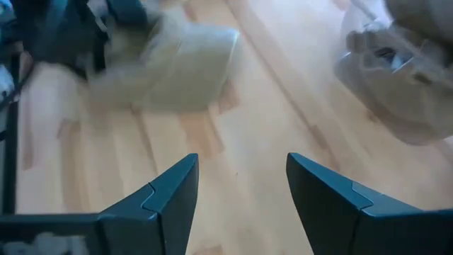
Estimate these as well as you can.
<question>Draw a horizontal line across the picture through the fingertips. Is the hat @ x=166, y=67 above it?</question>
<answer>yes</answer>
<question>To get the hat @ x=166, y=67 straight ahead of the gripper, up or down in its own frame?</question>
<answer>up</answer>
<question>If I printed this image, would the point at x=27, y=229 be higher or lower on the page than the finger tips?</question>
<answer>lower</answer>
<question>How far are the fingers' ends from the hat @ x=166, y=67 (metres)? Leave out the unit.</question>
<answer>0.235</answer>
